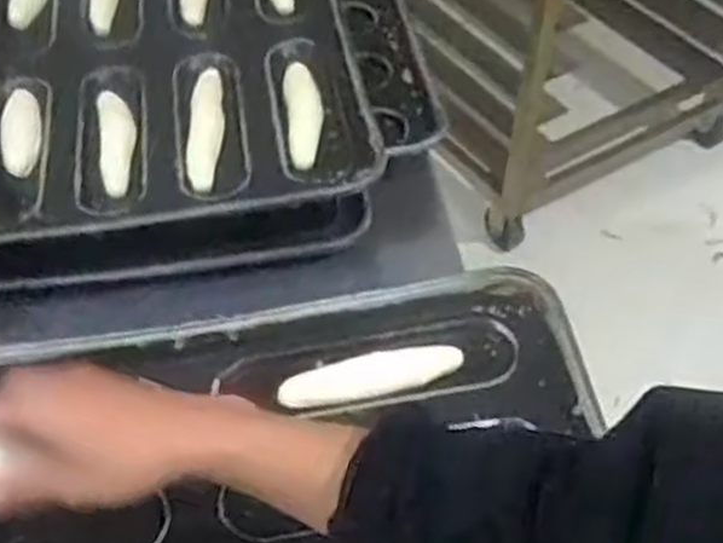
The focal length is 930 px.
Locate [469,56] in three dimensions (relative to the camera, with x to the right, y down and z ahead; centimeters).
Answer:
(24.4, -48.5, 222.2)

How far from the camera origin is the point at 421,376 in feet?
2.109

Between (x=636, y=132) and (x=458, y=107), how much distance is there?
410 millimetres

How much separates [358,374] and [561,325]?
145mm

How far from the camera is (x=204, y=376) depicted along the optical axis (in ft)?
2.201

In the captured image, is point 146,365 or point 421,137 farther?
point 421,137

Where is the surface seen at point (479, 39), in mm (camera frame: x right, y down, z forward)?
(256, -504, 2147)

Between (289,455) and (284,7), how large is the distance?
0.719 m

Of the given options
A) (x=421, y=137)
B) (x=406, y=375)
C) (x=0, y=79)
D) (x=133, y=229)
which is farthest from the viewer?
(x=0, y=79)

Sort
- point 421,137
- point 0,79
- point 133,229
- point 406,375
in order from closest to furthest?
point 406,375 < point 133,229 < point 421,137 < point 0,79

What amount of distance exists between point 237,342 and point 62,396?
0.680 ft

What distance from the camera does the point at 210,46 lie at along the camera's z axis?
1005 mm

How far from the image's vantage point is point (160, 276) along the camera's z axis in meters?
0.836

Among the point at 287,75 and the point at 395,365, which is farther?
the point at 287,75

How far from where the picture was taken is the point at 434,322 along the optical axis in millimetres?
682

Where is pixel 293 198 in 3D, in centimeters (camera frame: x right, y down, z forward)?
(-5.8, -5.9, 79.1)

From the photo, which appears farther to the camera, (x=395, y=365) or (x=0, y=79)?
(x=0, y=79)

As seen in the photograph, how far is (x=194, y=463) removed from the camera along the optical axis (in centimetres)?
45.1

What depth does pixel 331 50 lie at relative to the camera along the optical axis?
98.6 centimetres

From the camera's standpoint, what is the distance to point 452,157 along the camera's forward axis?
2170 mm

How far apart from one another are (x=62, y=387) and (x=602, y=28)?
2262 mm

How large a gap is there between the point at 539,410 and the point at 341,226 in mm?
297

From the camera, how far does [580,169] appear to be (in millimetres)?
2162
